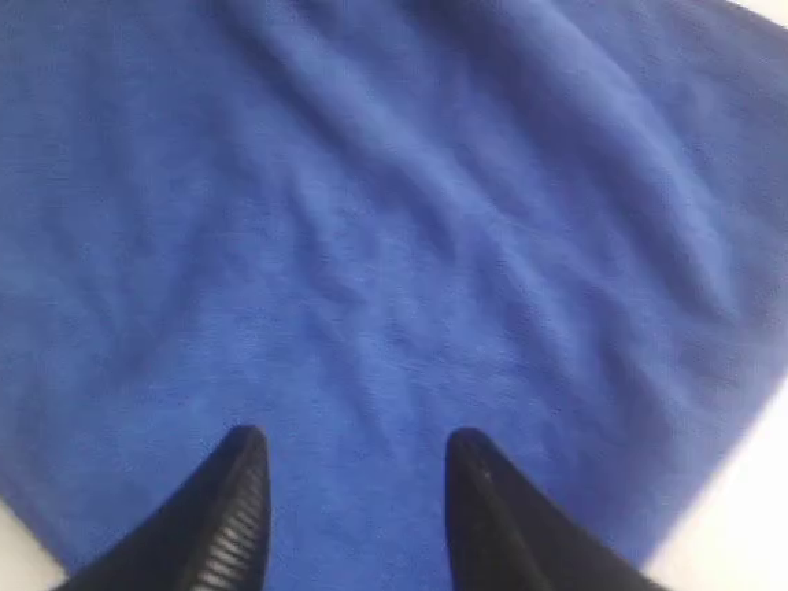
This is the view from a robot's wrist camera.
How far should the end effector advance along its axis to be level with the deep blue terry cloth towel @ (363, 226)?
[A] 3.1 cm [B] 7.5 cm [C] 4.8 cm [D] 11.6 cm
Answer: D
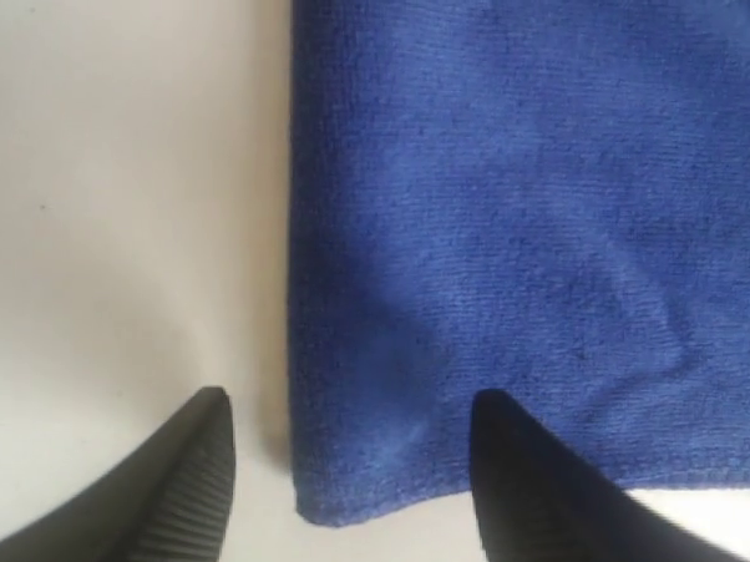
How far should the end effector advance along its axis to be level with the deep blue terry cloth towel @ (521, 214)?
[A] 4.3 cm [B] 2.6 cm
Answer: B
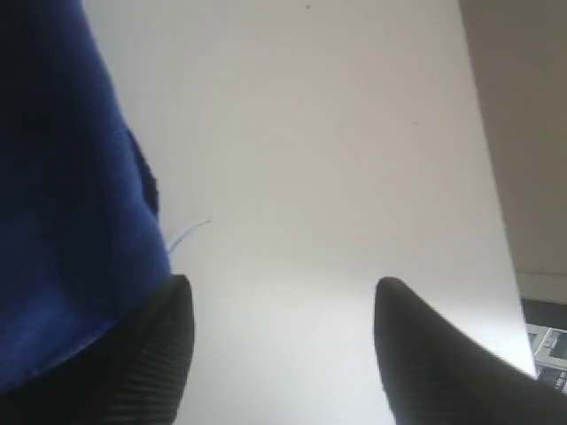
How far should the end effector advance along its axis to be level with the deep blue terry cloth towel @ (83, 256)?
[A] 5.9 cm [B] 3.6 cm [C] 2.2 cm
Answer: B
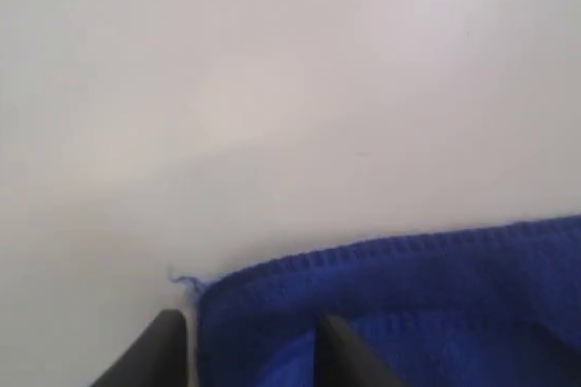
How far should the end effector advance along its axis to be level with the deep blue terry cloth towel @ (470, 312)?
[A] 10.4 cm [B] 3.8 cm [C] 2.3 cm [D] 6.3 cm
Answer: B
